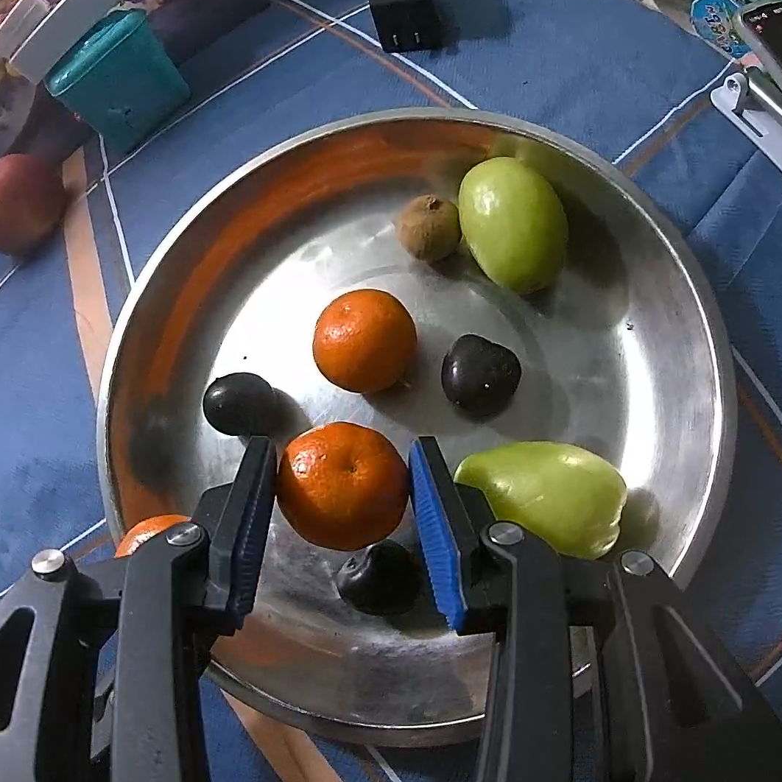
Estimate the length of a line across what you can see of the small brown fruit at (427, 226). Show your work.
Real span ~ 2.8 cm
Endpoints: (425, 194), (430, 265)
Span in the image = sqrt((430 - 425)**2 + (265 - 194)**2) = 71 px
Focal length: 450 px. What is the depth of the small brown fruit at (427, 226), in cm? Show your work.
Distance from the camera = focal length * real span / span in the image = 450 * 2.8 / 71 = 17.7 cm
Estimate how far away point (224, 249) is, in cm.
19.9
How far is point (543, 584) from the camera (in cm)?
6.1
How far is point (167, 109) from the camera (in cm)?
28.6
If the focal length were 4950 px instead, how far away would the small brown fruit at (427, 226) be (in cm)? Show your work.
Distance from the camera = focal length * real span / span in the image = 4950 * 2.8 / 71 = 195.2 cm
